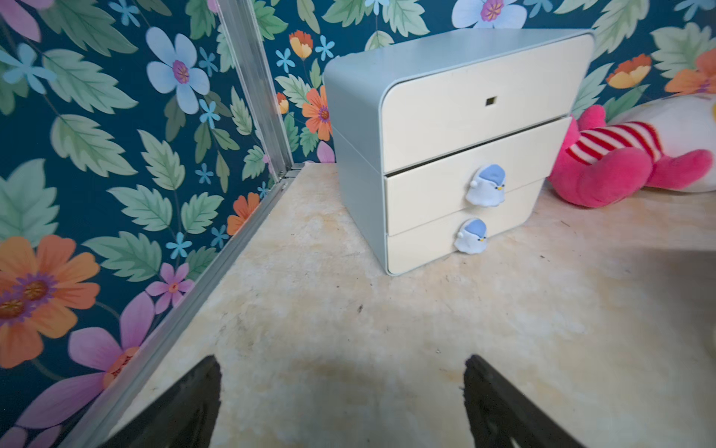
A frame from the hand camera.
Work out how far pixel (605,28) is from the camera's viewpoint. approximately 0.313 metres
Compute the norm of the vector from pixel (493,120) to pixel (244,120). approximately 0.393 metres
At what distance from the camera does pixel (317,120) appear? approximately 0.468 metres
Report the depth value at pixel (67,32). approximately 0.223 metres
